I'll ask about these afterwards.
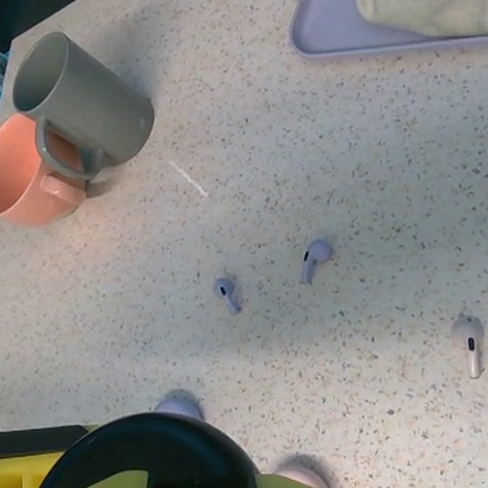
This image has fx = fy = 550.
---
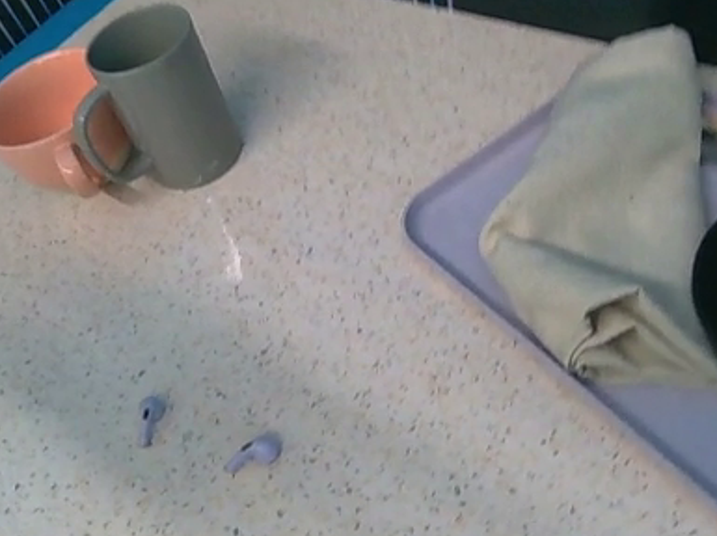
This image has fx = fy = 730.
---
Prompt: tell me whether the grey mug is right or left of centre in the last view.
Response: Left

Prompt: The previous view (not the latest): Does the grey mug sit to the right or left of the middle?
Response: Left

